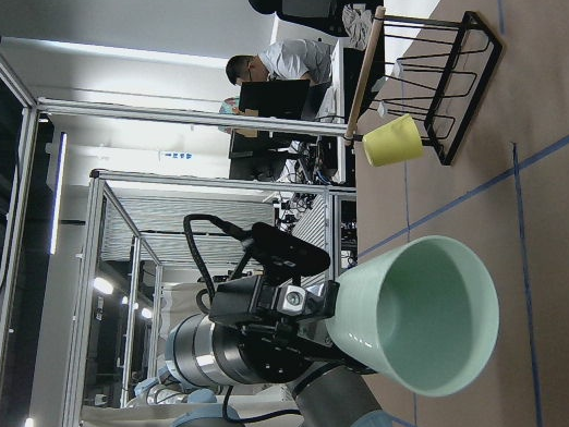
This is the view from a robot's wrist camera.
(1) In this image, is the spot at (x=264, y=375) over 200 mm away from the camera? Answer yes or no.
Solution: Yes.
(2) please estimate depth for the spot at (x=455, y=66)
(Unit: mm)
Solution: 874
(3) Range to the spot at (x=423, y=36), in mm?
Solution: 1030
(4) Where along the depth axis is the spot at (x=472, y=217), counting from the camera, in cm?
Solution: 79.0
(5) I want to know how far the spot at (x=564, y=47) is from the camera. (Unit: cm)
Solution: 58.8
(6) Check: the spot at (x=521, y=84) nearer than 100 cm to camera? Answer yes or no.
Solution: Yes.
